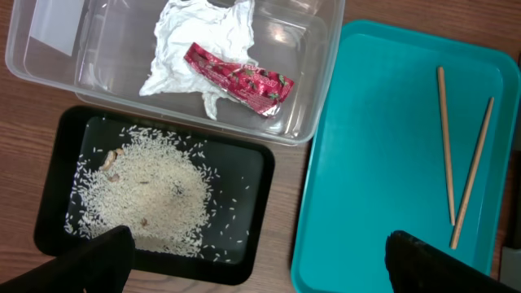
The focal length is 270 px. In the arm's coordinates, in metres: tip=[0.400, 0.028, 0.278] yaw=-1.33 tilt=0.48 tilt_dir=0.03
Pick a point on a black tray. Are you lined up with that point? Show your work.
Black tray: at (242, 159)
Spot straight below the gripper: (239, 173)
Error right in the picture ≈ 0.004 m
Error up in the picture ≈ 0.020 m
Picture right, in the arm's axes = (cos(yaw), sin(yaw)) = (cos(-1.33), sin(-1.33)) = (0.238, -0.971)
Picture up, in the arm's axes = (-sin(yaw), cos(yaw)) = (0.971, 0.238)
Move = error right × picture right + error up × picture up = 0.004 × (0.238, -0.971) + 0.020 × (0.971, 0.238) = (0.020, 0.001) m
New position = tip + move = (0.400, 0.028) + (0.020, 0.001) = (0.420, 0.029) m
Length of the move = √(0.020² + 0.001²) = 0.02002 m
Lined up (within 0.02 m)? 0.02002 ≥ 0.02, so no
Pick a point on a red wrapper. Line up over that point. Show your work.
Red wrapper: at (261, 88)
Spot straight below the gripper: (239, 173)
Error right in the picture ≈ 0.026 m
Error up in the picture ≈ 0.113 m
Picture right, in the arm's axes = (cos(yaw), sin(yaw)) = (cos(-1.33), sin(-1.33)) = (0.238, -0.971)
Picture up, in the arm's axes = (-sin(yaw), cos(yaw)) = (0.971, 0.238)
Move = error right × picture right + error up × picture up = 0.026 × (0.238, -0.971) + 0.113 × (0.971, 0.238) = (0.116, 0.002) m
New position = tip + move = (0.400, 0.028) + (0.116, 0.002) = (0.516, 0.030) m
Length of the move = √(0.116² + 0.002²) = 0.116 m
Lined up already (within 0.02 m)? 0.116 ≥ 0.02, so no
